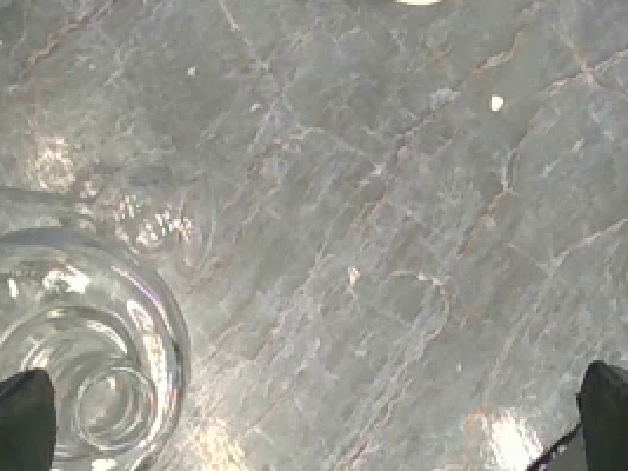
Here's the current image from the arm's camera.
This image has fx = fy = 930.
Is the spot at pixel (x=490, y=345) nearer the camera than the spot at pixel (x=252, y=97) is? No.
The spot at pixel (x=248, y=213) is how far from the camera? 0.324 m.
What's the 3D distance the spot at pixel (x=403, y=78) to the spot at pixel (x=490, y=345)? 0.117 m.
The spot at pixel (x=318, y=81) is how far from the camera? 0.337 m.
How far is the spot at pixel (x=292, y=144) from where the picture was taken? 0.333 m.
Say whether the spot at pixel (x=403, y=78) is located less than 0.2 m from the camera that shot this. No.
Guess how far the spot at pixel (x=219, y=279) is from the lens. 0.319 m.
